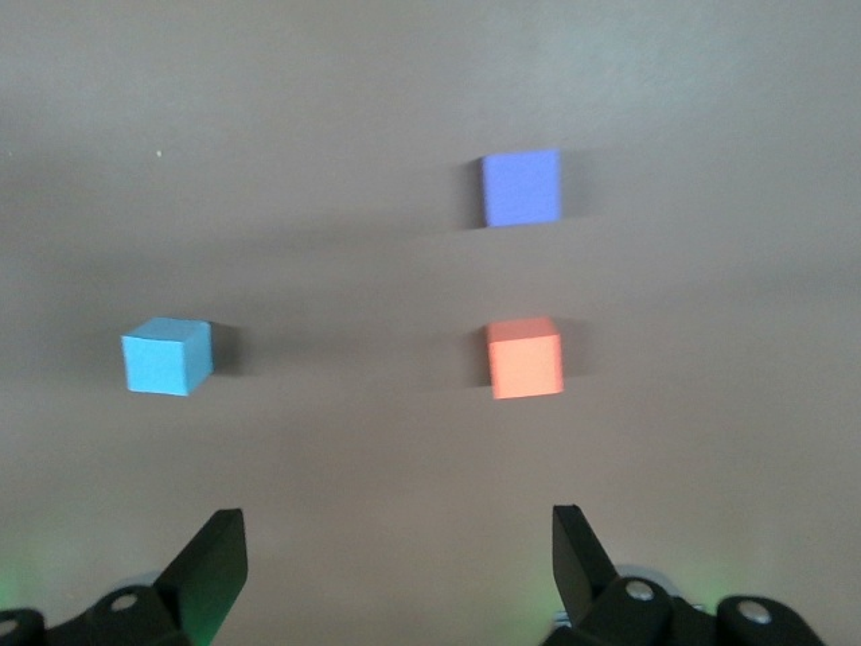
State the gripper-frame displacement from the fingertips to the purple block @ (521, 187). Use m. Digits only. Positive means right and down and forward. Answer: +0.088, -0.144, +0.299
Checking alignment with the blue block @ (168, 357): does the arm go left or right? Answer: left
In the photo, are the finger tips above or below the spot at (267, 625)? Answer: above
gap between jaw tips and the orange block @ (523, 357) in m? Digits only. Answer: 0.347
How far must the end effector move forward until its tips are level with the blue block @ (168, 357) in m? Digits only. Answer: 0.346
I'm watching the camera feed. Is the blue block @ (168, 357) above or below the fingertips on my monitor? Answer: above
